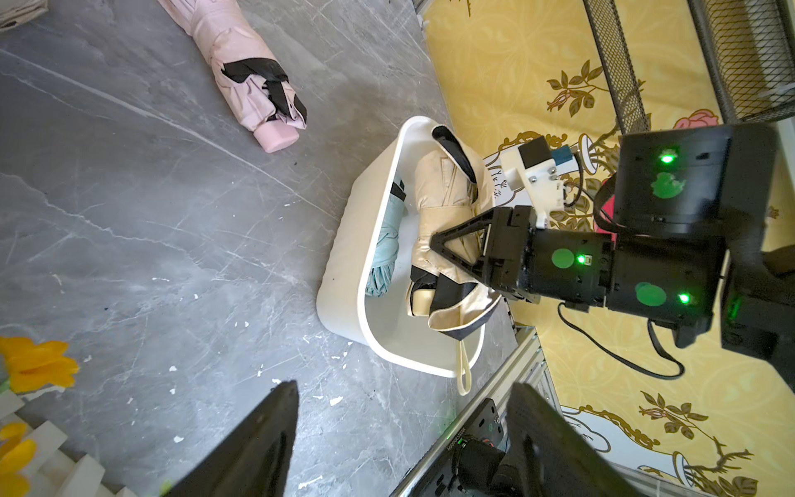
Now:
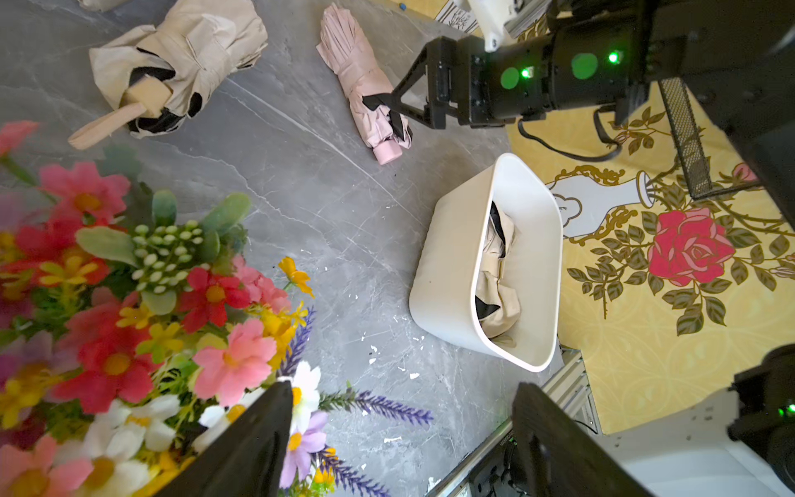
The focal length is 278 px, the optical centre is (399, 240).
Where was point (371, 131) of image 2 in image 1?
[244, 110]
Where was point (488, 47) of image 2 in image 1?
moved
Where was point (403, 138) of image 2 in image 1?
[291, 116]
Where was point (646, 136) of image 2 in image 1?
[586, 94]
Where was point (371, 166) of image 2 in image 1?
[258, 156]
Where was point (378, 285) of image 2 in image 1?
[279, 304]
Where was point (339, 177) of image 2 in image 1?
[210, 174]
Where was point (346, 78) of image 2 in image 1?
[201, 40]
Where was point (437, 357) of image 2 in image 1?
[366, 372]
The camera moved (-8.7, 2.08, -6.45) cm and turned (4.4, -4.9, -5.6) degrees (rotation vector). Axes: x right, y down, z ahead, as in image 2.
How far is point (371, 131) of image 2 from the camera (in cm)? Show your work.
Same point in image 1: (244, 110)
Lens distortion: small
With the camera's turn undone = (244, 110) rotated by (-4.4, 4.9, 5.6) degrees = (289, 127)
Disparity in x = 289 - 371 = -82 px
Pixels from centre = 289 - 399 = -110 px
Depth = (focal length · move right - pixels from centre · move ahead) / disparity = (278 · (-8.7) - (-110) · (-6.45)) / (-82) = (-2418.6 - 709.5) / (-82) = -3128.1 / (-82) = 38.1 cm
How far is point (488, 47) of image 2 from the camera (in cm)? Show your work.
Same point in image 1: it moved, so can't triangulate
Depth by eye ≈ 24.2 cm
